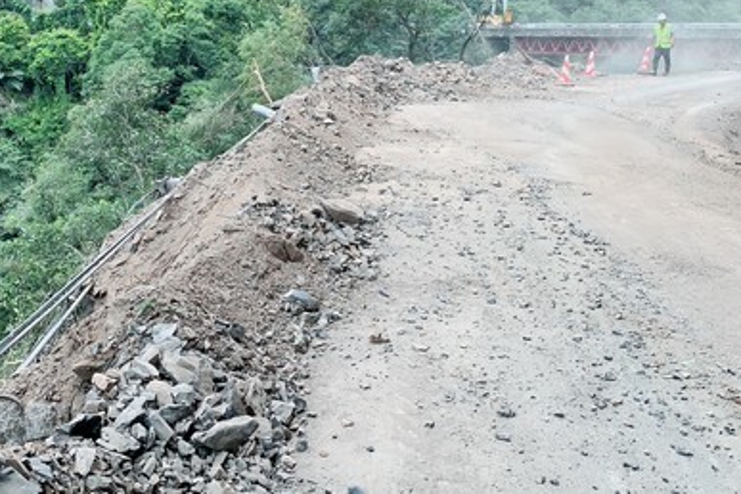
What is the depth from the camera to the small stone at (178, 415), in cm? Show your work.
Edge pixels: (158, 411), (193, 411)
Real span parallel to the image plane ≈ 18.0 cm
Span in pixels = 193 - 158 = 35 px
Focal length ≈ 900 px
Depth = focal length · real span / span in pixels = 900 · 18.0 / 35 = 462.9 cm
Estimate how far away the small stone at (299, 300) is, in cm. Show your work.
Edge pixels: (283, 296), (320, 305)
Real span parallel to the image plane ≈ 27.8 cm
Span in pixels = √((320 - 283)² + (305 - 296)²) = 38 px
Depth = focal length · real span / span in pixels = 900 · 27.8 / 38 = 658.4 cm
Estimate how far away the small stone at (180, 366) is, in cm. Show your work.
Edge pixels: (161, 354), (195, 382)
Real span parallel to the image plane ≈ 24.8 cm
Span in pixels = √((195 - 161)² + (382 - 354)²) = 44 px
Depth = focal length · real span / span in pixels = 900 · 24.8 / 44 = 507.3 cm
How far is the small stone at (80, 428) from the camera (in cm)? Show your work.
Edge pixels: (62, 429), (100, 433)
Real span parallel to the image plane ≈ 18.8 cm
Span in pixels = √((100 - 62)² + (433 - 429)²) = 38 px
Depth = focal length · real span / span in pixels = 900 · 18.8 / 38 = 445.3 cm
